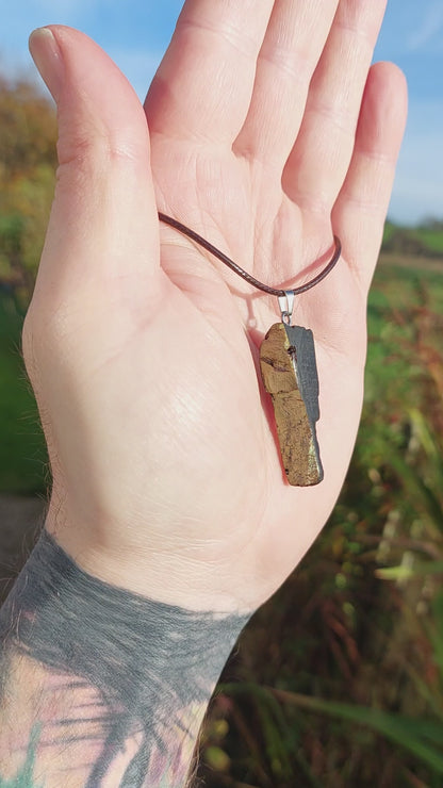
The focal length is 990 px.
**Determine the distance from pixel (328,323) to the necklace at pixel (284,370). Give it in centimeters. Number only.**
4.3

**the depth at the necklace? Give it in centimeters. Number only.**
24.8

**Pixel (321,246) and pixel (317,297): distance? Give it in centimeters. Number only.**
1.6

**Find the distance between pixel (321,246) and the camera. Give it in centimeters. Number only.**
29.1

